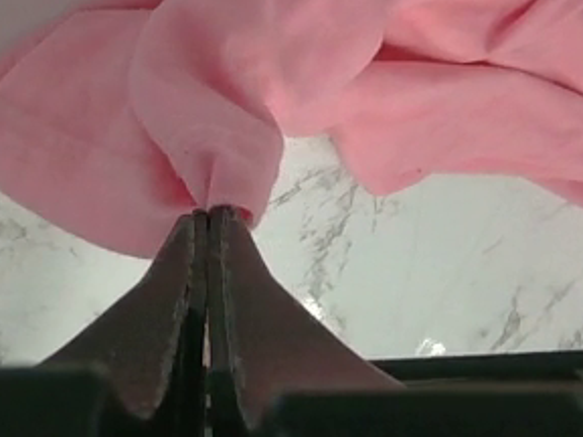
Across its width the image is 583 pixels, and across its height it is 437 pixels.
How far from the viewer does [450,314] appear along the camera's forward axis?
0.456 meters

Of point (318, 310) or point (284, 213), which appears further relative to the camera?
point (318, 310)

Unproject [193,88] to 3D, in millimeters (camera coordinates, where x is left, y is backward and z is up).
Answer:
(23, -183, 31)

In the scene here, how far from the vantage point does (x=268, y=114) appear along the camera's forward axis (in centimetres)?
19.8

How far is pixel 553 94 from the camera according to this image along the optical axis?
34.5cm

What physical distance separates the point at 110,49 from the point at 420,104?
133 mm

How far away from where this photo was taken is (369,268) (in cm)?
39.6

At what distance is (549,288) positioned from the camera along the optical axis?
0.490 m

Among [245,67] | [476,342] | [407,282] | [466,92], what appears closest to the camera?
[245,67]

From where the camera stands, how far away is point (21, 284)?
0.299 m

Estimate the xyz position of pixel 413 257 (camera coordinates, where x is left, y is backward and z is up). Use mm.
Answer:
(-60, -409, -19)

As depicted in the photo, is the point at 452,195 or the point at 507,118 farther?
the point at 452,195

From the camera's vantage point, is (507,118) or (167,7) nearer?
(167,7)

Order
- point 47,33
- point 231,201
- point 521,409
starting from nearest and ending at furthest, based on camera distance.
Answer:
point 521,409
point 231,201
point 47,33

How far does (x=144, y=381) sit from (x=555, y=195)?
1.294 ft

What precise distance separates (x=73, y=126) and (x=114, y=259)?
0.341ft

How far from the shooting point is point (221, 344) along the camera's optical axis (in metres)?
0.087

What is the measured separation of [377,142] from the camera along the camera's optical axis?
12.56 inches

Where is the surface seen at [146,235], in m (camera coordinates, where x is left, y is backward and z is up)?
(0.037, -0.202, -0.004)

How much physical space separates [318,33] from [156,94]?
0.058 metres

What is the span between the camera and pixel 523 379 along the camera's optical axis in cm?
54.3

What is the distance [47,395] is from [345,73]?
20.0cm

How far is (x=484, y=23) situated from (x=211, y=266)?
0.738ft
